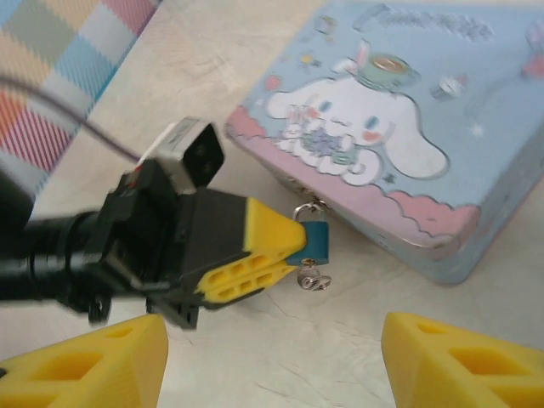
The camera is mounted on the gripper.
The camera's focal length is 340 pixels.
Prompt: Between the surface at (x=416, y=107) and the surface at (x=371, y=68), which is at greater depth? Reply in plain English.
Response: Of the pair the surface at (x=416, y=107) and the surface at (x=371, y=68), the one farther out is the surface at (x=371, y=68).

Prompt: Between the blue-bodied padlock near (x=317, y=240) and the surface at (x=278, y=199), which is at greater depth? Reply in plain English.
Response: Of the pair the blue-bodied padlock near (x=317, y=240) and the surface at (x=278, y=199), the one farther out is the surface at (x=278, y=199).

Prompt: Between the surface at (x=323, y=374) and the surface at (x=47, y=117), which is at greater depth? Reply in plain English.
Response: Of the pair the surface at (x=323, y=374) and the surface at (x=47, y=117), the one farther out is the surface at (x=47, y=117).

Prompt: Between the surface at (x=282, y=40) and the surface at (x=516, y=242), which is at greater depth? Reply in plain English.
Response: Of the pair the surface at (x=282, y=40) and the surface at (x=516, y=242), the one farther out is the surface at (x=282, y=40).

